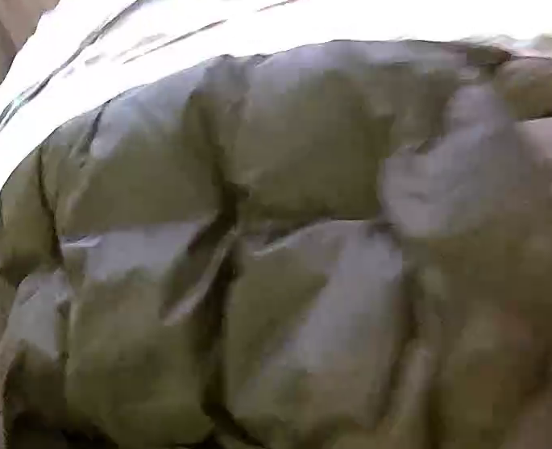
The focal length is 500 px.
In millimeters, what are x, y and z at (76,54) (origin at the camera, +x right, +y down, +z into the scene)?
(-289, -253, 647)

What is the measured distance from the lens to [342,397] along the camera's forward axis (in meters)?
0.17

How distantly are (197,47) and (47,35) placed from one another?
1.752 feet

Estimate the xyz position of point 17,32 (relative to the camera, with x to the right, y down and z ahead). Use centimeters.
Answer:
(-87.3, -67.5, 141.4)

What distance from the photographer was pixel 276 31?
1.444ft

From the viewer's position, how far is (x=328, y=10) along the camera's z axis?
1.411 feet

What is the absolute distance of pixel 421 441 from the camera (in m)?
0.15

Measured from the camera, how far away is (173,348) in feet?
0.66

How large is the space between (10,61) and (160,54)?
1.30 m

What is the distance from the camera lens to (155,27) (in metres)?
0.56

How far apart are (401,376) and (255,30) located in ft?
1.27

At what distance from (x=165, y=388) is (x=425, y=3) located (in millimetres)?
352

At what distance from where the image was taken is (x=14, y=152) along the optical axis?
0.56 m

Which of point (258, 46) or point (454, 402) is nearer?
point (454, 402)

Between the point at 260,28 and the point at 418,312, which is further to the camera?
the point at 260,28

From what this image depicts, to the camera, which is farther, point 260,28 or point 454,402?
point 260,28

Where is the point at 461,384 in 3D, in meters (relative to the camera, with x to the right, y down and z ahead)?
(0.062, 0.053, 0.153)

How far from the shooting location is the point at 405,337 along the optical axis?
0.17 meters

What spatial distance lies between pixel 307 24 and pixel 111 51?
11.18 inches

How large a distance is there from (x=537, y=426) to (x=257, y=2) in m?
0.48

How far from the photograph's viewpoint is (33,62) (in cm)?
75.4
